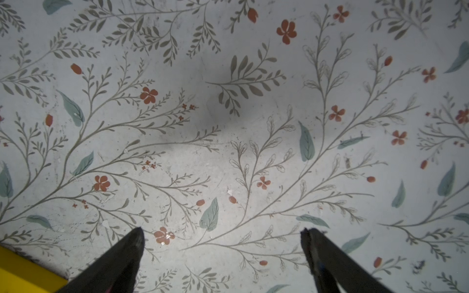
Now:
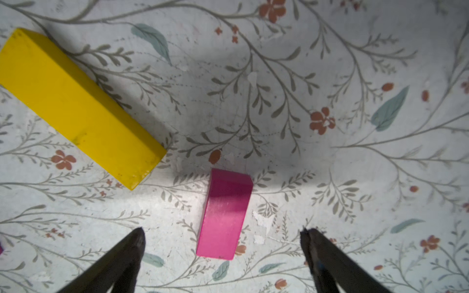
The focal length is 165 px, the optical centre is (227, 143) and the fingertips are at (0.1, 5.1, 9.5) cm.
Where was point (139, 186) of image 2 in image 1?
out of view
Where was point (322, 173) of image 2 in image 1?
[181, 269]
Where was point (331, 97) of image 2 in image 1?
[163, 220]
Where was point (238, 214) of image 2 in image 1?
out of view
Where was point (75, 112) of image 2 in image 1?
out of view
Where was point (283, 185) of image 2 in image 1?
[156, 284]
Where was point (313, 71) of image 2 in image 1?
[142, 209]
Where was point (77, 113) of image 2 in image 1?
out of view
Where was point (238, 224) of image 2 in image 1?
out of view
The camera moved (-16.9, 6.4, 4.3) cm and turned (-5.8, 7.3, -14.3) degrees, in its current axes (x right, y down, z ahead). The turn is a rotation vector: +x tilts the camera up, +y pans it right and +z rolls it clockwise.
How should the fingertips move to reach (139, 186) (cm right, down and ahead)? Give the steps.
Same point in image 1: out of view, so can't triangulate
Depth ≈ 11.9 cm
Right of the camera ≈ -6.4 cm
Down from the camera ≈ 2.9 cm
Offset = (right, down, depth) − fingertips = (-6.4, 2.9, 11.9) − (0.1, 5.1, 9.5) = (-6.5, -2.2, 2.4) cm
If I closed now, would that point be between the fingertips? no
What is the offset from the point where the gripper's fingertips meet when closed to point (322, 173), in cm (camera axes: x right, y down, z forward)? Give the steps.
Same point in image 1: (181, 269)
Lens distortion: small
Corrected for the turn = (181, 269) rotated by (5.8, -7.3, 14.3) degrees = (134, 233)
Disparity in x = 134 − 322 = -188 px
Pixels from centre = 134 − 227 = -93 px
Depth = (focal length × move right − pixels from centre × move ahead) / disparity = (165 × (-16.9) − (-93) × 4.3) / (-188) = (-2788.5 − (-399.9)) / (-188) = -2388.6 / (-188) = 12.7 cm
Right of the camera ≈ 7.3 cm
Down from the camera ≈ 2.1 cm
Offset = (right, down, depth) − fingertips = (7.3, 2.1, 12.7) − (0.1, 5.1, 9.5) = (7.2, -3.0, 3.2) cm
If I closed now, would that point be between the fingertips? no
